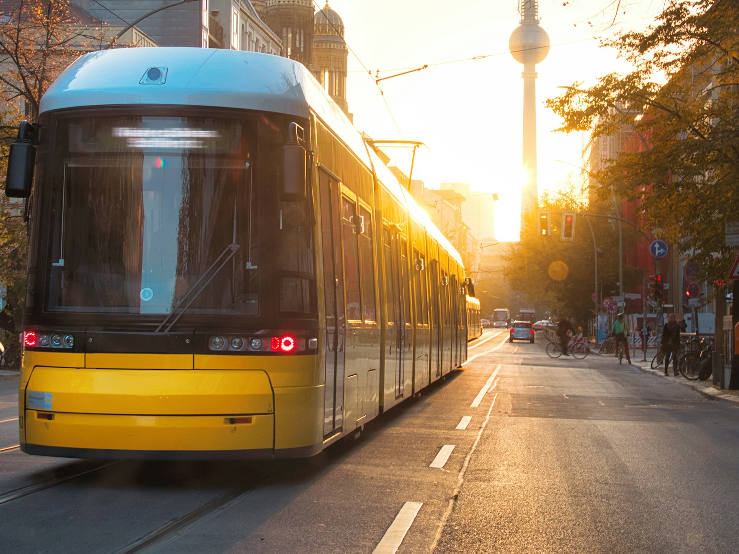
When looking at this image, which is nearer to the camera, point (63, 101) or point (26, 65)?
point (63, 101)

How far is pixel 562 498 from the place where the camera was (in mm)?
10506

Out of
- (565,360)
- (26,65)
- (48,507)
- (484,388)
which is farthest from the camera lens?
(565,360)

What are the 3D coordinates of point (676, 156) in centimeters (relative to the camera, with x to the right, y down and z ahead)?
(648, -255, 2838)

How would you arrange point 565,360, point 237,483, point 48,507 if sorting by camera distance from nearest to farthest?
point 48,507
point 237,483
point 565,360

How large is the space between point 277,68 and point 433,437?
6018 mm

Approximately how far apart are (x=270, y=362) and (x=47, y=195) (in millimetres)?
2108

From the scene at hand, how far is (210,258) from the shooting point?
10011 mm

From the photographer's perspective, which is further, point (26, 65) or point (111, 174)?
point (26, 65)

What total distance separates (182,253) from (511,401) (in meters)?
14.0

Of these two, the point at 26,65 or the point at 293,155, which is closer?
the point at 293,155

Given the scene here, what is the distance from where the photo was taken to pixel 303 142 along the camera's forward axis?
10.5 metres

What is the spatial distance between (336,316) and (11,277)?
1219 inches

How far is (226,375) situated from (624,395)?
18.7 metres

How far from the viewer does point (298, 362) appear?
10.2 meters

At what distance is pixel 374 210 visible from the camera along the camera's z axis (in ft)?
49.3

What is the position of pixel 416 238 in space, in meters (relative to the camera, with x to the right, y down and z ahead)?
(0.70, -0.58, 20.25)

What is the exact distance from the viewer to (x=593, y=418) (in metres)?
19.8

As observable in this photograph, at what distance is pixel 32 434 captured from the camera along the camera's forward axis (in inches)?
394

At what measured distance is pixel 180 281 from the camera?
9944 mm

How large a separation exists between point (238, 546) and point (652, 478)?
17.7 ft

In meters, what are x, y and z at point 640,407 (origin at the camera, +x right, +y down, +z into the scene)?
(4.69, 2.24, 23.57)

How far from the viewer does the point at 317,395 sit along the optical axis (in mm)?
10501
